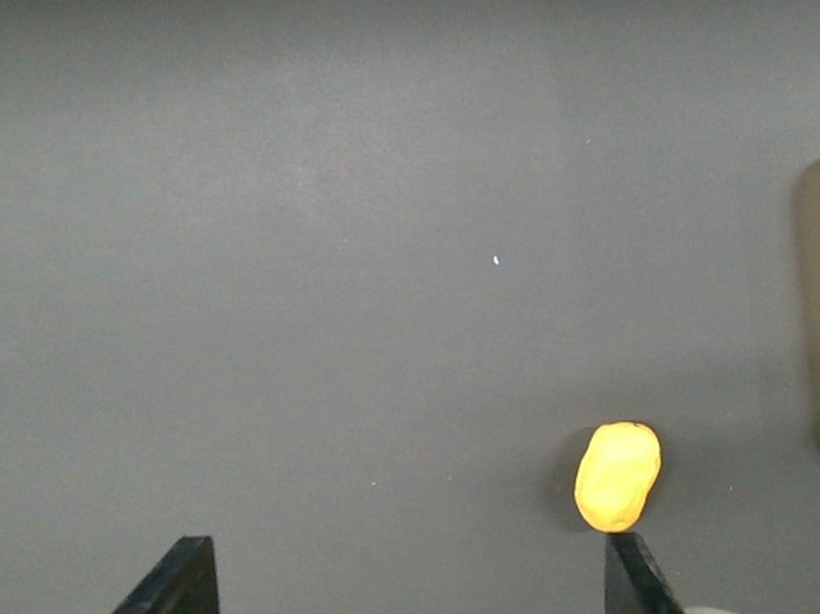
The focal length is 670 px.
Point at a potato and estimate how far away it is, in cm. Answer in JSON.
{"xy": [616, 476], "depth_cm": 53.3}
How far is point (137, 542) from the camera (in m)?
0.608
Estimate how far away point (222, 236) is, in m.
0.568
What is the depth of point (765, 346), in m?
0.561
